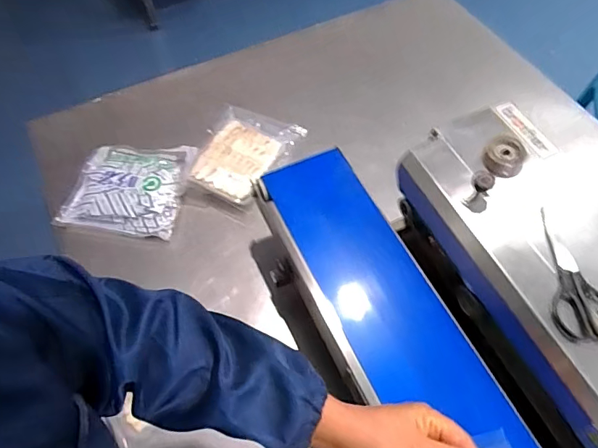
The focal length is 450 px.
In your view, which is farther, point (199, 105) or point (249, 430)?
point (199, 105)

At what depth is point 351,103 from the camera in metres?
0.926

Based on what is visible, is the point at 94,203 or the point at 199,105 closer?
the point at 94,203

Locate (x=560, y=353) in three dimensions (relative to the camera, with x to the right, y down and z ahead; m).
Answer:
(0.270, 0.134, 0.456)

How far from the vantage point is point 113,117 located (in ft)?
2.907

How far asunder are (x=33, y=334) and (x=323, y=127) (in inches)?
28.56

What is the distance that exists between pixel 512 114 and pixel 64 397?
59.4 centimetres

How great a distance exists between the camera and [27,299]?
30.8cm

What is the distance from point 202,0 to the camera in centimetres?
215.8

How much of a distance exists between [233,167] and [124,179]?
0.650 ft

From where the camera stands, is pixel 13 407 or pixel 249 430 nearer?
pixel 13 407

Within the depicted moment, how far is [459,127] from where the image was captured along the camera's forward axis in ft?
1.977

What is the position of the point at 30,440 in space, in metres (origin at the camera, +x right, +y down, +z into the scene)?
(-0.157, 0.127, 0.259)

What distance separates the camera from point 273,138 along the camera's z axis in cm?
90.4

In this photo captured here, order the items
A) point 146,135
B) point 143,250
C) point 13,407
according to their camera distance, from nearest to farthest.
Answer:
point 13,407 < point 143,250 < point 146,135

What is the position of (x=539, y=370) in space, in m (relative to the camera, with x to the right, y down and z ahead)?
(0.260, 0.159, 0.478)

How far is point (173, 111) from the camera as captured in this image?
0.927 meters

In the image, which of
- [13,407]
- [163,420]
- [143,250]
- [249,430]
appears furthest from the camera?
[143,250]

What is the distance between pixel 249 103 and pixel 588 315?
73.1cm

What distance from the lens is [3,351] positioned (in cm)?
26.1

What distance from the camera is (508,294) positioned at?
0.495 metres

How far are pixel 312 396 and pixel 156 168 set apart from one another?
59.6cm

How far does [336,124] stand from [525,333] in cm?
57.5
